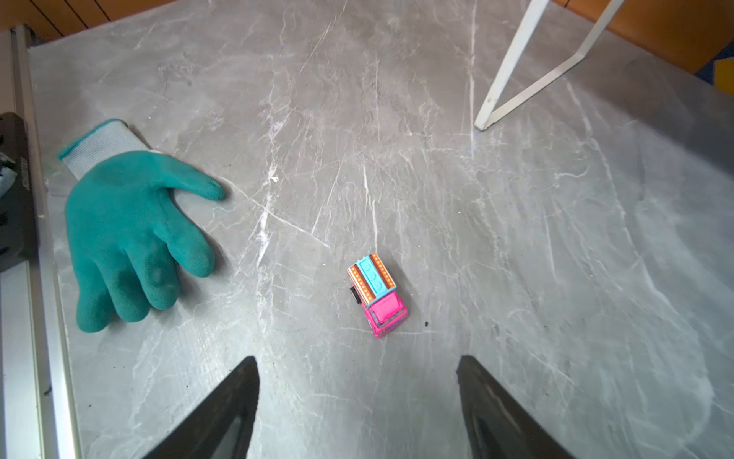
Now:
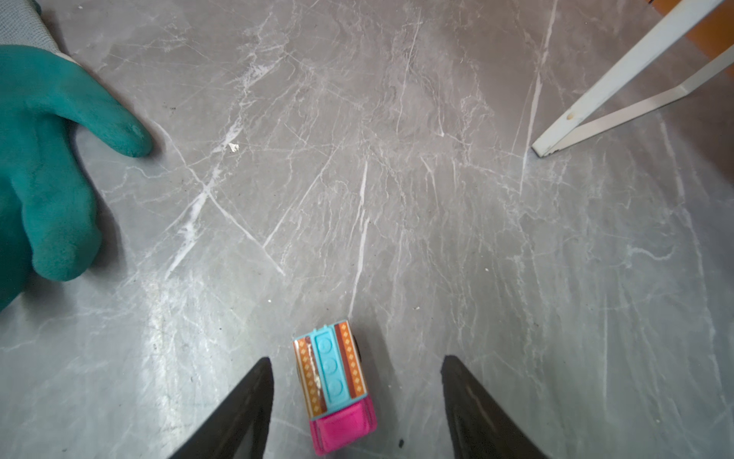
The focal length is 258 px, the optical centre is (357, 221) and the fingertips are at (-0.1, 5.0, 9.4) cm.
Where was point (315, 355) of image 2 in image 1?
[362, 272]
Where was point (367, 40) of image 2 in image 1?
[344, 85]
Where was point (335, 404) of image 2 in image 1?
[379, 293]
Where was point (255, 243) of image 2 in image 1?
[305, 233]
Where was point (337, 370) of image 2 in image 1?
[376, 277]
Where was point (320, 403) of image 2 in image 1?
[371, 295]
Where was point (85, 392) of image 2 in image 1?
[231, 338]
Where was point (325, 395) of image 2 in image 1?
[373, 291]
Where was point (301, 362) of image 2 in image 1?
[355, 278]
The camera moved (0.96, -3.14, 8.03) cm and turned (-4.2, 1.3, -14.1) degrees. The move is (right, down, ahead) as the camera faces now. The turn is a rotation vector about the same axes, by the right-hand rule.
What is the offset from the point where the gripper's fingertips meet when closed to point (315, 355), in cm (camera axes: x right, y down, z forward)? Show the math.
Match in image 1: (362, 272)
Lens distortion: small
Corrected for the turn = (362, 272) rotated by (4.2, -1.3, 14.1) degrees = (346, 252)
Disparity in y = 252 - 355 = -103 px
Pixels from centre = 252 - 221 = 31 px
Depth = (focal length · move down - pixels from centre · move ahead) / disparity = (258 · (-3.14) - 31 · 8.03) / (-103) = (-810.12 - 248.93) / (-103) = -1059.05 / (-103) = 10.3 cm
Right of the camera ≈ -1.7 cm
Down from the camera ≈ 5.0 cm
Offset = (right, down, depth) - fingertips = (-1.7, 5.0, 10.3) - (-0.1, 5.0, 9.4) = (-1.6, 0.0, 0.9) cm
Would closing now pinch that exact spot? maybe
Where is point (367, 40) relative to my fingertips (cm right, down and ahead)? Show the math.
Match in image 1: (344, 85)
Lens distortion: small
Corrected for the turn = (344, 85) rotated by (4.2, -1.3, 14.1) degrees = (375, 60)
Disparity in y = 60 - 40 = 20 px
Pixels from centre = 60 - 221 = -161 px
Depth = (focal length · move down - pixels from centre · move ahead) / disparity = (258 · (-3.14) - (-161) · 8.03) / 20 = (-810.12 - (-1292.83)) / 20 = 482.71 / 20 = 24.1 cm
Right of the camera ≈ 0.9 cm
Down from the camera ≈ -15.8 cm
Offset = (right, down, depth) - fingertips = (0.9, -15.8, 24.1) - (-0.1, 5.0, 9.4) = (1.0, -20.8, 14.7) cm
Would closing now pinch that exact spot? no
